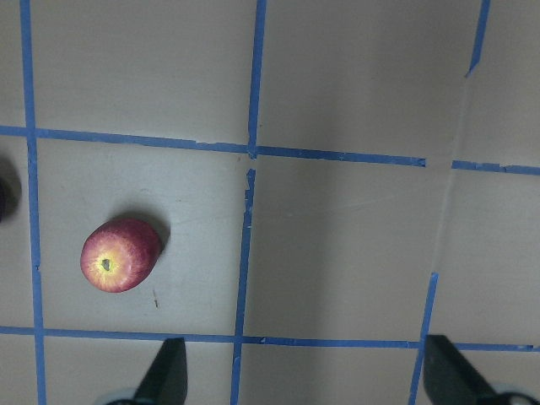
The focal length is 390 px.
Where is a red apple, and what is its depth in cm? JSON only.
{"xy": [120, 254], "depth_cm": 39.4}
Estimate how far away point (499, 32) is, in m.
0.433
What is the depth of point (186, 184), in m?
0.448
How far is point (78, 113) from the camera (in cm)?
42.2
